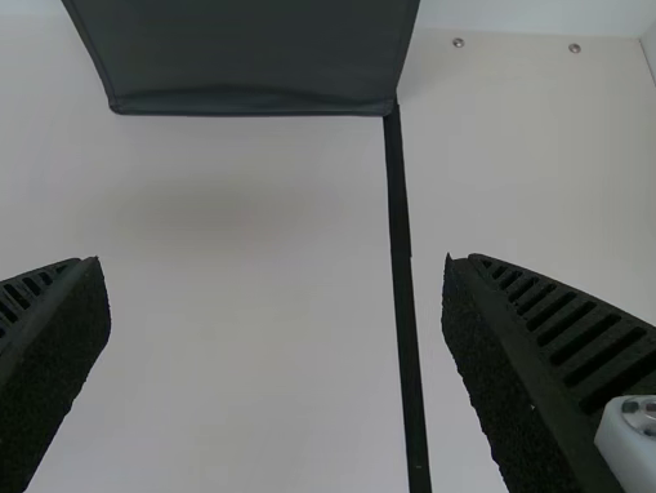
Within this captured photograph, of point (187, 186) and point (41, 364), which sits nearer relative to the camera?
point (41, 364)

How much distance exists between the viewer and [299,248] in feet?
1.546

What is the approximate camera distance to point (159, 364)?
0.419 meters

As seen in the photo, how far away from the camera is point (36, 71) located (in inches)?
20.95

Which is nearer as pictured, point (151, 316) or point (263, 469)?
point (263, 469)

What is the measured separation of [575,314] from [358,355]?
0.356 m

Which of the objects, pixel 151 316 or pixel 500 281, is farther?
pixel 151 316

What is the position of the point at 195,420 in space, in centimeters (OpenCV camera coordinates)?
(-10.6, 13.9, 40.3)

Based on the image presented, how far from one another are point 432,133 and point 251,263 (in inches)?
9.34

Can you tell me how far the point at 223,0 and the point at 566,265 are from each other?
38.5 centimetres

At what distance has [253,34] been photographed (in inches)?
16.72

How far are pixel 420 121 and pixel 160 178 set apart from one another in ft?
0.906

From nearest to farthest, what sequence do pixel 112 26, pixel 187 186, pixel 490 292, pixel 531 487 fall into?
pixel 531 487, pixel 490 292, pixel 112 26, pixel 187 186

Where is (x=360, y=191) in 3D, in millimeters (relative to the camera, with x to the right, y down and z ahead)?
(32, -54, 501)

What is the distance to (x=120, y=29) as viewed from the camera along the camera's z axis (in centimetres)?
42.1

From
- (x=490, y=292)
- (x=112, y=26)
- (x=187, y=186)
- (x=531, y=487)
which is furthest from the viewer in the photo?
(x=187, y=186)

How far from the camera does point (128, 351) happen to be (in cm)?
42.0

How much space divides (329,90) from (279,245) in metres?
0.165

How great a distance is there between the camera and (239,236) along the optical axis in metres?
0.471

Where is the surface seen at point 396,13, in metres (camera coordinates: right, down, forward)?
(0.057, -0.194, 0.419)

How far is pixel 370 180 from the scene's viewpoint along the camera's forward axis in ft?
1.664

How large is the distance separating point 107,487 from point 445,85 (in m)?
0.504

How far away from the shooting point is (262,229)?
476mm
